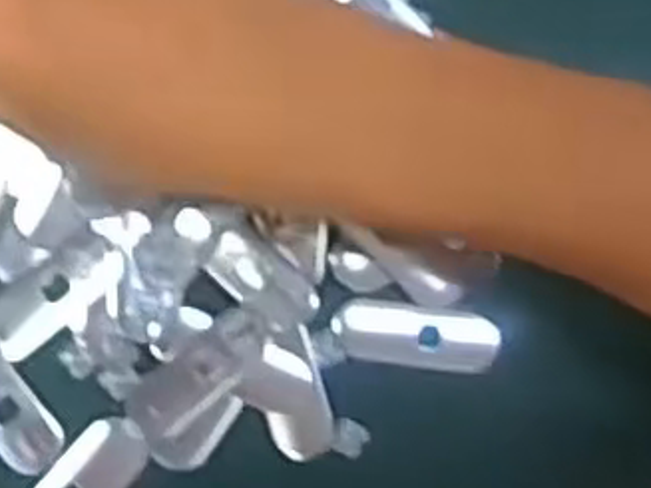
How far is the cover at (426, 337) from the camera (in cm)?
41.6
